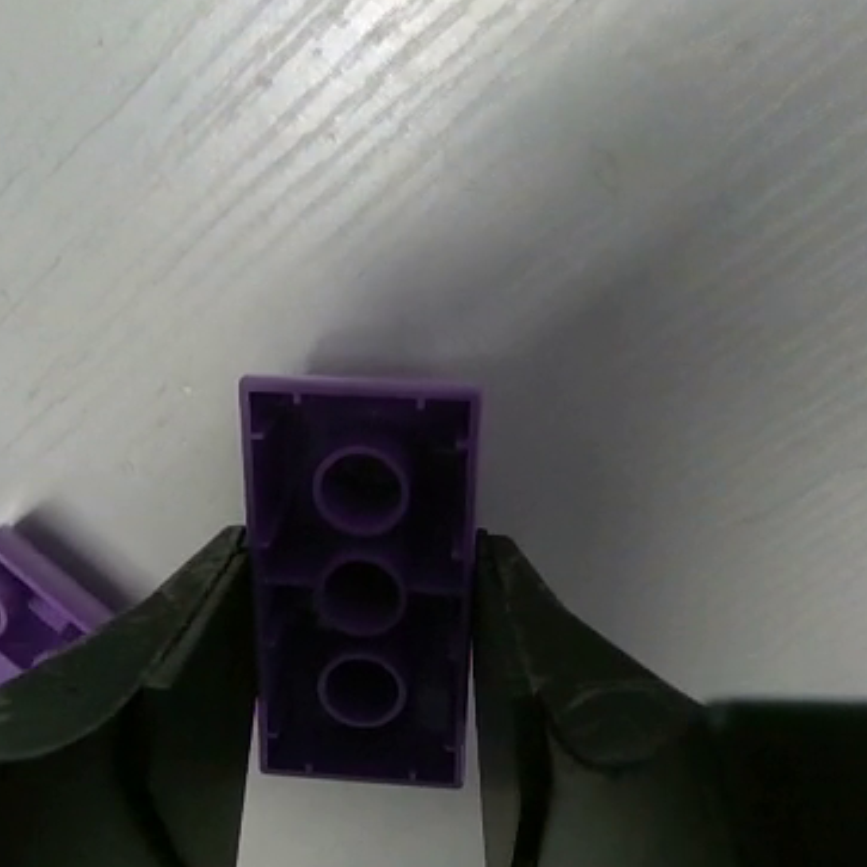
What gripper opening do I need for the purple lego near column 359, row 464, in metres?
0.029 metres
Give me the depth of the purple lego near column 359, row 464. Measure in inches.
5.0 inches
